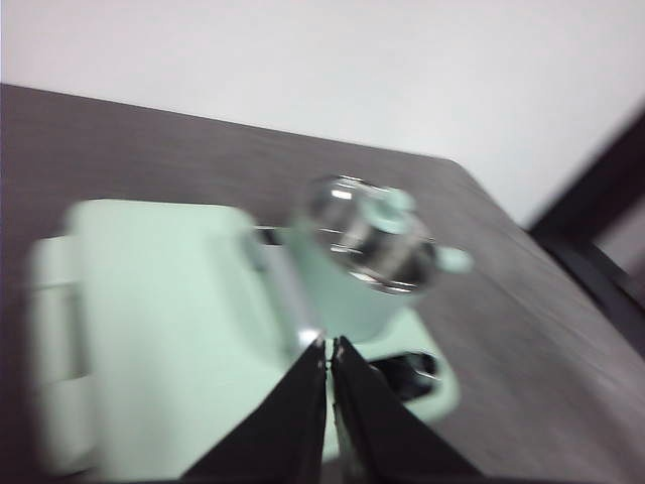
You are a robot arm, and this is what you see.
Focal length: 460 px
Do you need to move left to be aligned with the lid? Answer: No.
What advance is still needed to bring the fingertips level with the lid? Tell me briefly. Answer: 31.5 centimeters forward.
